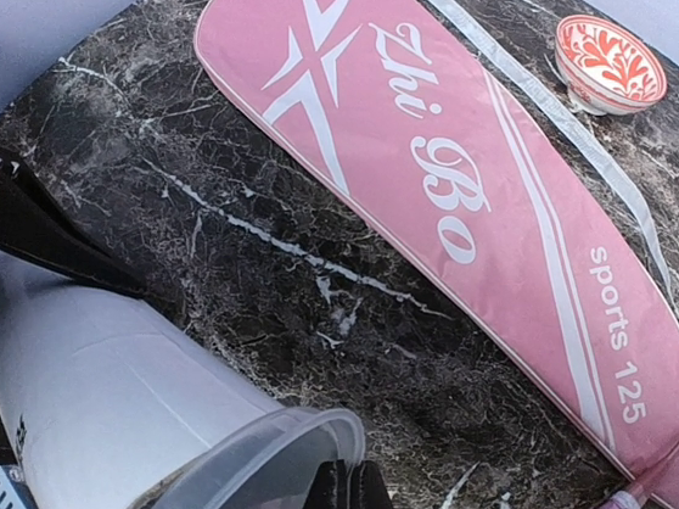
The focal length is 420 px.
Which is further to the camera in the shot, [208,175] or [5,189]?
[208,175]

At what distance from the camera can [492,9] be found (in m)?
0.393

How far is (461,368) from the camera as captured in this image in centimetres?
25.3

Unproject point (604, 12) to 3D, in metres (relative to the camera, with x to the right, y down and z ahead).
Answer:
(0.353, -0.328, 0.419)

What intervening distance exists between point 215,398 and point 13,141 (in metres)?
0.467

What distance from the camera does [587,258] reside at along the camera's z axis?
10.33 inches

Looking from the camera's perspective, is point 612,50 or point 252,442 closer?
point 252,442

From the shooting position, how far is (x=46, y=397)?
72mm

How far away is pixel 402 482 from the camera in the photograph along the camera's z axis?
8.96 inches

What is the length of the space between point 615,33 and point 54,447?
0.480 meters

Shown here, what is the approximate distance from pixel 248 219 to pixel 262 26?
218 mm

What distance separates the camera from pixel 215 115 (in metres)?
0.343

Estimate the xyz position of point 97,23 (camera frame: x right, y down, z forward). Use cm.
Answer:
(-31.3, -30.0, 42.3)

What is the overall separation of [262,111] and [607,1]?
481mm

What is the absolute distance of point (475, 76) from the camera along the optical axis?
327 mm

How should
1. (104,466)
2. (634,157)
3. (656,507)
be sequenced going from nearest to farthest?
(104,466), (656,507), (634,157)

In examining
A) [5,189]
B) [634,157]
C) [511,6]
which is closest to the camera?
[5,189]

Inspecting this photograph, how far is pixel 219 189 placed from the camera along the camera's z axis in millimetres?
312

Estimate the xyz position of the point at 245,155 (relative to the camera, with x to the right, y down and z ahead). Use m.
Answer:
(-0.076, -0.080, 0.324)

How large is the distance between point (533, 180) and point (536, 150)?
0.097ft

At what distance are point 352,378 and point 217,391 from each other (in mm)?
185

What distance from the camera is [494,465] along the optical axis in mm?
227

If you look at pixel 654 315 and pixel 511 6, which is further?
pixel 511 6
